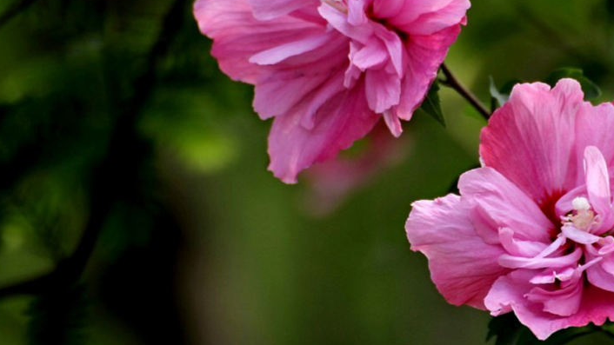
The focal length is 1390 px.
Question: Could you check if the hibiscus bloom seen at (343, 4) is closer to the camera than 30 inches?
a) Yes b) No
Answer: a

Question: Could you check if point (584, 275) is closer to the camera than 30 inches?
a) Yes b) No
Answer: a

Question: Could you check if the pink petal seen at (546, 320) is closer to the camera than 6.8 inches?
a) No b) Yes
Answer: a

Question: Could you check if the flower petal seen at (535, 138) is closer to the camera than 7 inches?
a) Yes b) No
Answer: b

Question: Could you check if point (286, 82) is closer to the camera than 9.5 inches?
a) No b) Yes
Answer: a

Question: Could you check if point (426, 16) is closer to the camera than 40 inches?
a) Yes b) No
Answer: a

